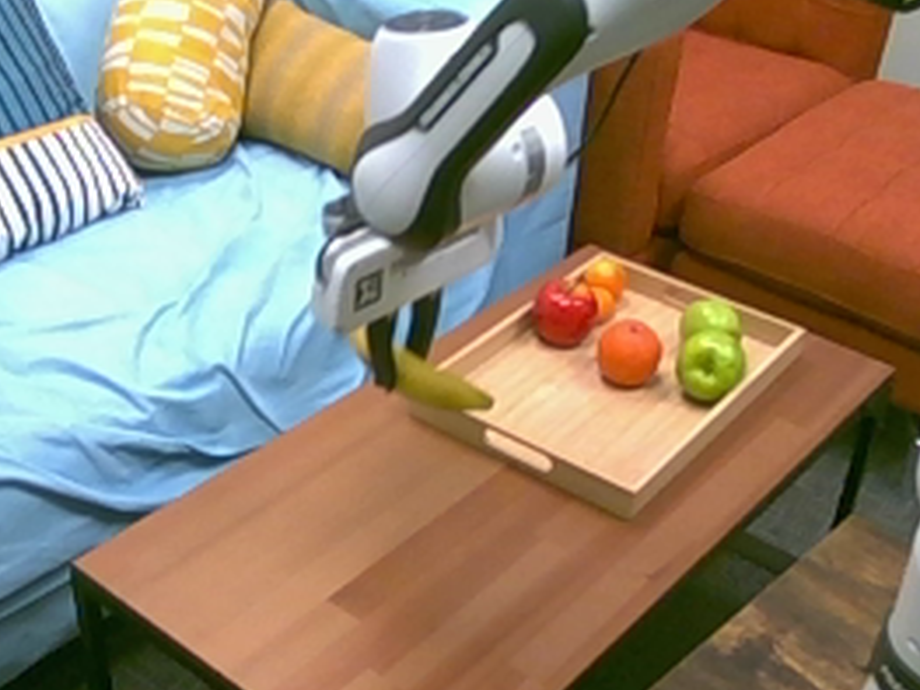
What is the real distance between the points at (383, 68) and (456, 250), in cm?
20.8
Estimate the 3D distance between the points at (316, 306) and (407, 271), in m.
0.088
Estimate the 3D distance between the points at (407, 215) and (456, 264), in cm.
24.6
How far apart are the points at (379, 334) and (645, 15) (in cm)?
43.6
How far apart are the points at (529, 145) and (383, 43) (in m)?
0.146
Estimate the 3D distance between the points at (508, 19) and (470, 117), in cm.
7.3
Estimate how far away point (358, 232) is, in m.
1.157
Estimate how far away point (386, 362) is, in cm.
126.0
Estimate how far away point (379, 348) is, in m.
1.256
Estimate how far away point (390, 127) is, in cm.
100.2
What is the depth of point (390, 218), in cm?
101.6
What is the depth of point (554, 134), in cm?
105.9
